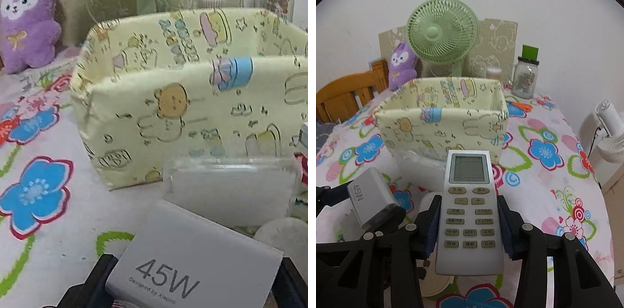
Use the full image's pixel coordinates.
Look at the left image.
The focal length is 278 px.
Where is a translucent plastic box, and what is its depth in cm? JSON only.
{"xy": [231, 188], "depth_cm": 16.8}
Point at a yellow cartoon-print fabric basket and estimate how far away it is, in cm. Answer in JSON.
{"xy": [204, 101], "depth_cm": 17.1}
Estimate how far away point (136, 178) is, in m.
0.215
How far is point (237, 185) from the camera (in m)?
0.167
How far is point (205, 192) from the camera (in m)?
0.171
